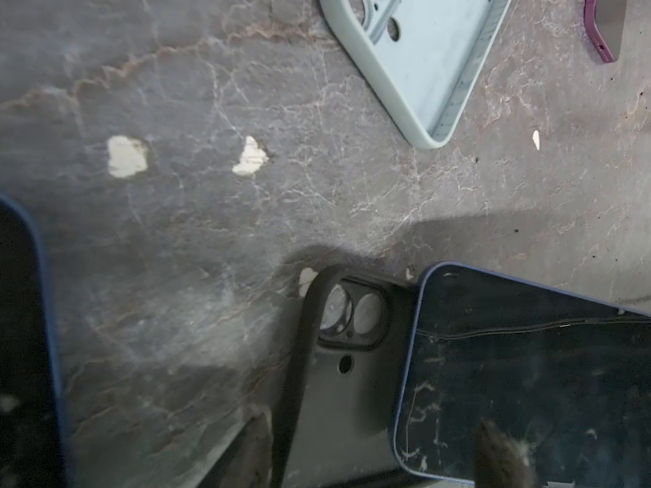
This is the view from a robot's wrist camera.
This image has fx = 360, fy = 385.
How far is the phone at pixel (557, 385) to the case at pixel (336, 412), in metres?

0.085 meters

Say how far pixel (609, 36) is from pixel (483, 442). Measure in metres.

0.328 meters

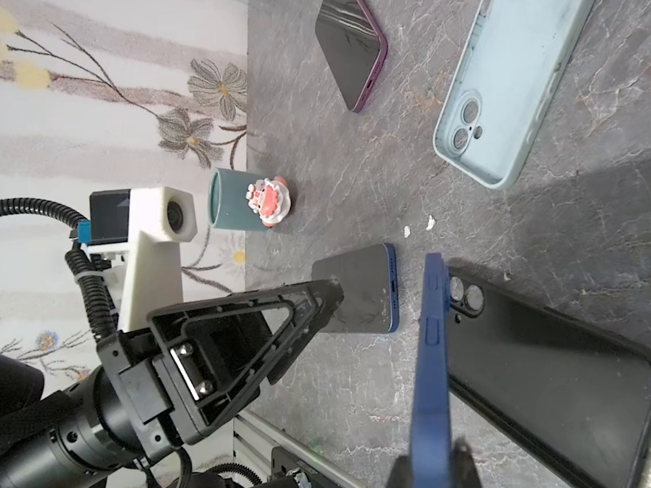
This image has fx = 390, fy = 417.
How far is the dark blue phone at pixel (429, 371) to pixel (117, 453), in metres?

0.235 meters

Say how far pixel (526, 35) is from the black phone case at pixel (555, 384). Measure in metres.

0.186 meters

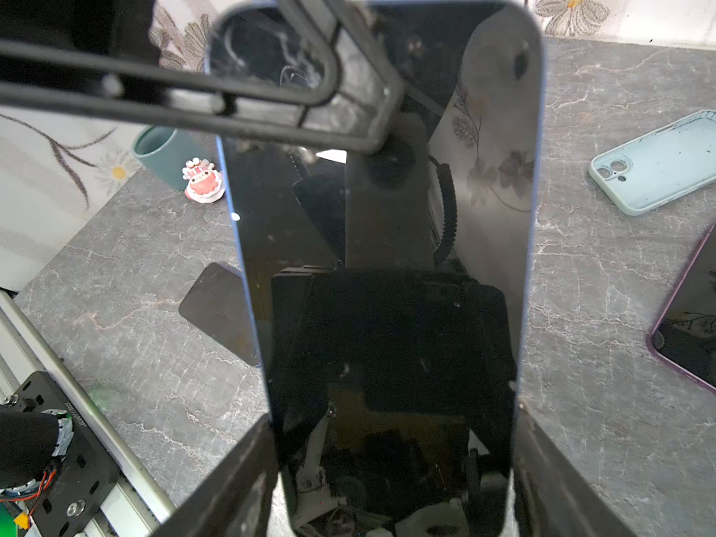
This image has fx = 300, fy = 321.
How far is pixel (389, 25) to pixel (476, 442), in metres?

0.094 meters

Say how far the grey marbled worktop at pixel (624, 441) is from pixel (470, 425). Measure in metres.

0.232 meters

